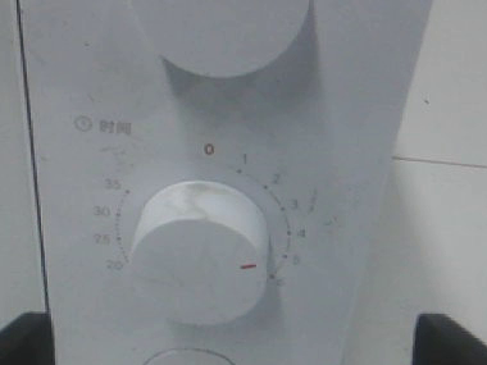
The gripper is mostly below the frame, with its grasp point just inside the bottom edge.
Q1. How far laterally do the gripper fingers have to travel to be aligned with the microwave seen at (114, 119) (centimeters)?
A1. left: 3.0

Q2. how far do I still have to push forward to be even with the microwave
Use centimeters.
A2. 5.8

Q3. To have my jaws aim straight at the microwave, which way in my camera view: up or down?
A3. up

